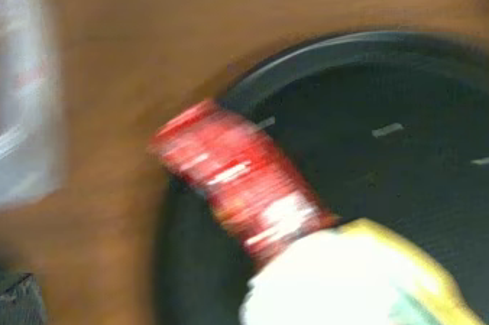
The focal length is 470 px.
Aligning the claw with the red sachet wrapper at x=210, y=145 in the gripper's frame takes 4.2 centimeters left and 7.2 centimeters down.
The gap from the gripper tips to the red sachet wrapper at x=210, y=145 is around 21.8 centimeters.
